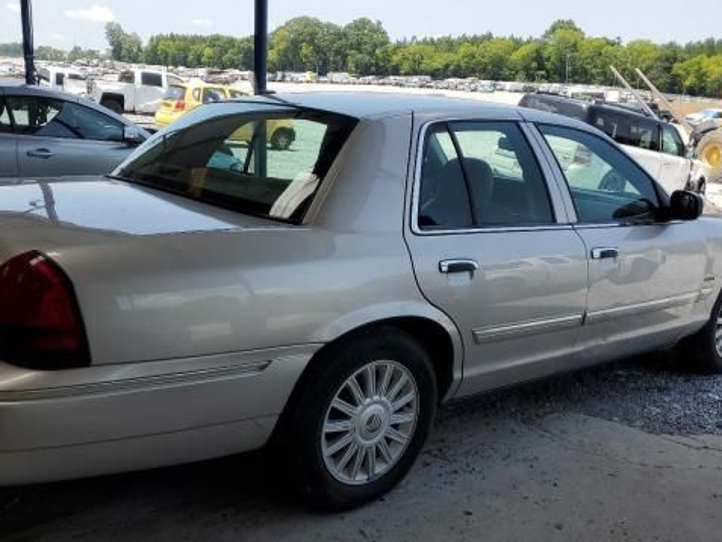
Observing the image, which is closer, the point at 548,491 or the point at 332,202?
the point at 332,202

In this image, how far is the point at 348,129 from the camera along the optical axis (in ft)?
9.65

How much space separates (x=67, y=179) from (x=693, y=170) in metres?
12.6

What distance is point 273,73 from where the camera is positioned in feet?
187

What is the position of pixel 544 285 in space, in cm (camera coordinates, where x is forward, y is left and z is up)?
(331, -78, -6)

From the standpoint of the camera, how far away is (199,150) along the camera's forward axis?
333cm

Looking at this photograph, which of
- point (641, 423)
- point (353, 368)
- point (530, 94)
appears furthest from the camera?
point (530, 94)

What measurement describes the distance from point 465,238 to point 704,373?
8.35 ft

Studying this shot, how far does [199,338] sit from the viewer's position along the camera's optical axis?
7.55ft

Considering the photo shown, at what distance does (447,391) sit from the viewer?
3183 millimetres

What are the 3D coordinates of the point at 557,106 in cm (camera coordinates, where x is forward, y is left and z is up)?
(1282, -323, 269)

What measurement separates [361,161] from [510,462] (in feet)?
5.15

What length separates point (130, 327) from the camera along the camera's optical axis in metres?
2.19

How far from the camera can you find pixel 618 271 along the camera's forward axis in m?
3.69

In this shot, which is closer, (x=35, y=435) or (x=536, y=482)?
(x=35, y=435)

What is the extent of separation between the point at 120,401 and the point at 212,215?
0.80m

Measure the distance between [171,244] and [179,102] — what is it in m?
21.4

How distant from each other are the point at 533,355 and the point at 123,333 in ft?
6.35

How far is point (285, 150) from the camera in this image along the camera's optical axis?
10.5 feet

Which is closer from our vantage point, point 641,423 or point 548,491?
point 548,491

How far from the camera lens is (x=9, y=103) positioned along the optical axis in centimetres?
646

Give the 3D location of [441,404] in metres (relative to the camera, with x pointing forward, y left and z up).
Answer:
(3.27, -0.34, -0.57)

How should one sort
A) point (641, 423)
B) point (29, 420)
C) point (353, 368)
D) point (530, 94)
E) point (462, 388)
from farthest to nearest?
point (530, 94), point (641, 423), point (462, 388), point (353, 368), point (29, 420)
